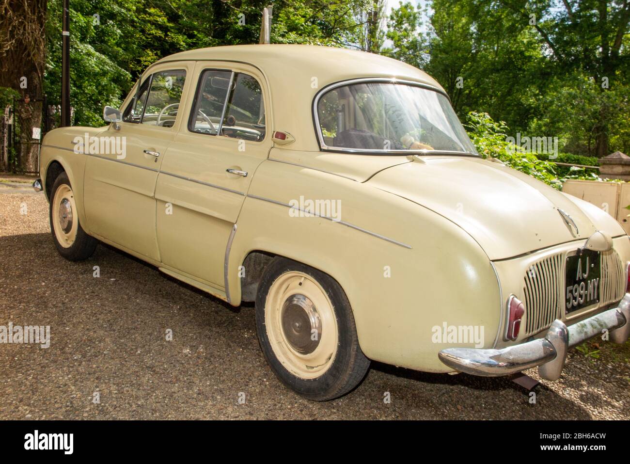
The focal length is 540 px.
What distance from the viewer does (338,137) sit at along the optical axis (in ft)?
11.3

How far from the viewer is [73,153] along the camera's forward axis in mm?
5387

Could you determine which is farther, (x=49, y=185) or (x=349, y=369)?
(x=49, y=185)

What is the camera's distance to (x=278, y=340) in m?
3.46

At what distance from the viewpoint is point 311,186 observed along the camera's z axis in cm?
314

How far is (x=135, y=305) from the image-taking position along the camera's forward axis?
467 centimetres

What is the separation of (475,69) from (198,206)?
35.7 metres

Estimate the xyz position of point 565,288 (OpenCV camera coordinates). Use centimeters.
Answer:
(136, 31, 295)

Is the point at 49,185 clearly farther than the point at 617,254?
Yes

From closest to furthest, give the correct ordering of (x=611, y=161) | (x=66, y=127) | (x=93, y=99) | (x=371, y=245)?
1. (x=371, y=245)
2. (x=66, y=127)
3. (x=611, y=161)
4. (x=93, y=99)

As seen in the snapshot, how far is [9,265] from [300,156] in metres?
3.83

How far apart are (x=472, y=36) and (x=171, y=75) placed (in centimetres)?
3558

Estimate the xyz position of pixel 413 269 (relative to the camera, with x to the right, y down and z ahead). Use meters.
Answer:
(0.48, 0.18, 2.63)

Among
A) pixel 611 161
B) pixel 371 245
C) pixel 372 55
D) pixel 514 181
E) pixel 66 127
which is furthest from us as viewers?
pixel 611 161

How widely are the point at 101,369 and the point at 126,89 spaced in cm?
2073

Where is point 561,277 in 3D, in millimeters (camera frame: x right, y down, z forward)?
(1329, 246, 2924)

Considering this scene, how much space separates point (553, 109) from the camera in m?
25.7

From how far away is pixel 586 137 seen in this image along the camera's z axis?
30.6 m

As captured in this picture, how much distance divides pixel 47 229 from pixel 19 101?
911 centimetres

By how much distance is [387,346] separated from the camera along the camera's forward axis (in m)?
2.73

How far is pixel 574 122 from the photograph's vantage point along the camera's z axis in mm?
24578

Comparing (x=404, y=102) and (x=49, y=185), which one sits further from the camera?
(x=49, y=185)
